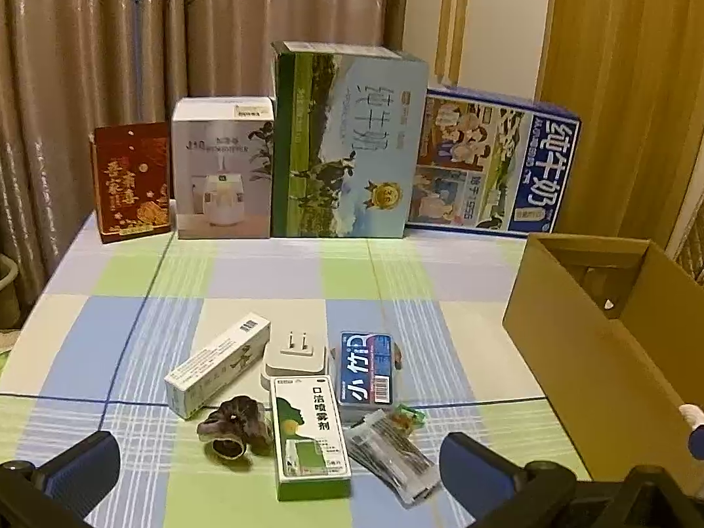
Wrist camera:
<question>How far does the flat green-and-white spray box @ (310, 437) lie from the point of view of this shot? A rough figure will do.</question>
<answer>Roughly 38 cm.</answer>
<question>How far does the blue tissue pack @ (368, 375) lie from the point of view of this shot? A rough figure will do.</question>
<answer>Roughly 44 cm.</answer>
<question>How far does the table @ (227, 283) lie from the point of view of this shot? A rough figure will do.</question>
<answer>Roughly 61 cm.</answer>
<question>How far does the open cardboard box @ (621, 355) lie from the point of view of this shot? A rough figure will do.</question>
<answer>Roughly 34 cm.</answer>
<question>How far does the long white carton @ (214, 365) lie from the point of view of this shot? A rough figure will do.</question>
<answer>Roughly 43 cm.</answer>
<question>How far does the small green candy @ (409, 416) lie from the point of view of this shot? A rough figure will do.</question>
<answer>Roughly 43 cm.</answer>
